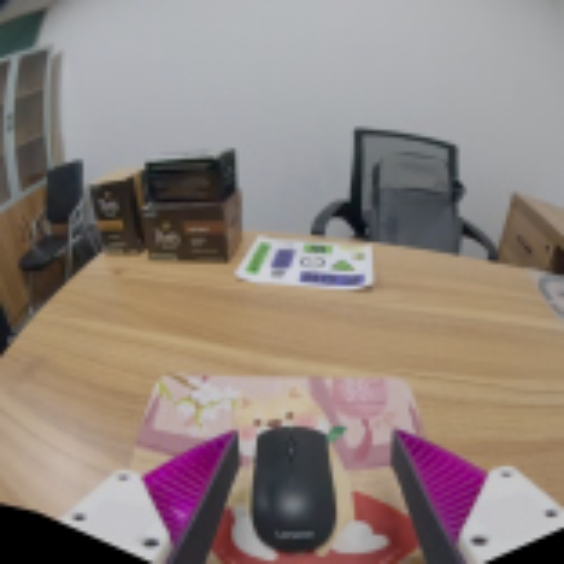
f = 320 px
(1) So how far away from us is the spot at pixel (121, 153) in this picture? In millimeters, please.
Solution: 1700 millimeters
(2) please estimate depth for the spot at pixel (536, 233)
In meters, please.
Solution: 0.855 meters
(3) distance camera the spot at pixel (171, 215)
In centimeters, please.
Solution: 47.0 centimeters
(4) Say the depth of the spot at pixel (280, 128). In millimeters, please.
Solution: 1498 millimeters
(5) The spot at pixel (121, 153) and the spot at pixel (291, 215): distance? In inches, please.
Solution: 46.4 inches
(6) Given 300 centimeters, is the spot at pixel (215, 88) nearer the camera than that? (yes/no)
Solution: yes
